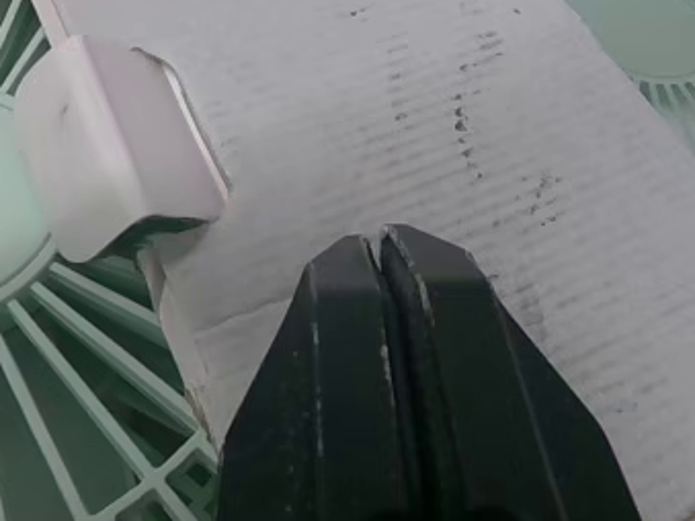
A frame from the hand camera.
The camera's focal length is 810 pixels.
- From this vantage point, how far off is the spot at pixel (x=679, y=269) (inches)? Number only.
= 4.4
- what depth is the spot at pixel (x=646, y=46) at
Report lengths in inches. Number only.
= 5.4
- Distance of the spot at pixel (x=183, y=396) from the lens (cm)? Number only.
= 11.0
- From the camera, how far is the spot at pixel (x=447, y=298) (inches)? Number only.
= 2.9
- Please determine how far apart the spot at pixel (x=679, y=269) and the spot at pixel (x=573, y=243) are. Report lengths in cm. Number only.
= 1.5
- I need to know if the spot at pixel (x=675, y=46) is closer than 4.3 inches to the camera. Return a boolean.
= false
